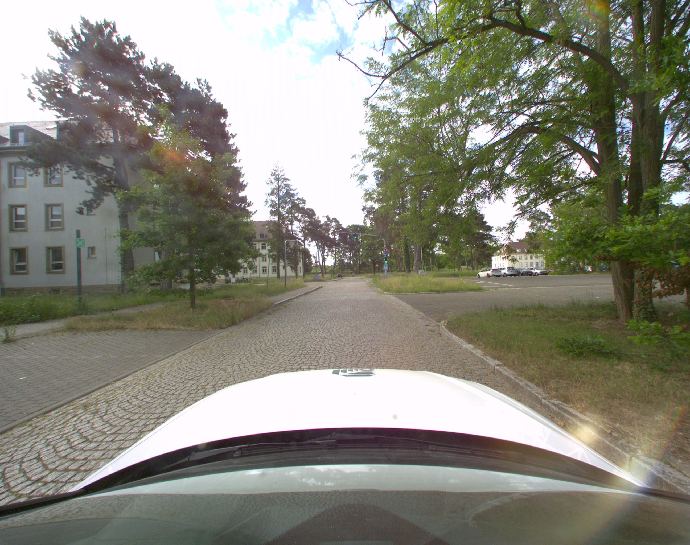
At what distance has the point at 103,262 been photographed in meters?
20.8

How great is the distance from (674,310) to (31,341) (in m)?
12.8

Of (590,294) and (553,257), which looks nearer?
(553,257)

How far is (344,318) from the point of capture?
839cm

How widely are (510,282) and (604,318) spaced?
19.6m

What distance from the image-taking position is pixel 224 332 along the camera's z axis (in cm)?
750

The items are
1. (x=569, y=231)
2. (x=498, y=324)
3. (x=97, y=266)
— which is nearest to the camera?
(x=569, y=231)

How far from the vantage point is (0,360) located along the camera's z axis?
5.21 m

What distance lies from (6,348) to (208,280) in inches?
204

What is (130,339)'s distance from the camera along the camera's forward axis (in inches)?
269

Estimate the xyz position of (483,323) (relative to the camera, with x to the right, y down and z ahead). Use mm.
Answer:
(2745, 1072, 5300)

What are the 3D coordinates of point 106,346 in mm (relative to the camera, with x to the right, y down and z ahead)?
(-5816, 1777, 6163)

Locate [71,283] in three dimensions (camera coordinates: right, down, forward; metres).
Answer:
(-22.45, 0.96, 20.84)

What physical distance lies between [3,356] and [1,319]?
531 centimetres

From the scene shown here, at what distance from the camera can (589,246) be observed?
3490mm

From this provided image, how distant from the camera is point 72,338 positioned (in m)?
7.03

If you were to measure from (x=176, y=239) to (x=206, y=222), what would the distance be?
140 cm

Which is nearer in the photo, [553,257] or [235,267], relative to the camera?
[553,257]

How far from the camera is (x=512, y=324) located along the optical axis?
5600 millimetres

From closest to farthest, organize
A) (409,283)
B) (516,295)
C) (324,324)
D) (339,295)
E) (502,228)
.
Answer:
1. (324,324)
2. (502,228)
3. (516,295)
4. (339,295)
5. (409,283)

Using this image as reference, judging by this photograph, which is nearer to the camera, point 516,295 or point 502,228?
point 502,228

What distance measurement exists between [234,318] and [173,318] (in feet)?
6.47

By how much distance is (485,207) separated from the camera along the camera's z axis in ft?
23.3
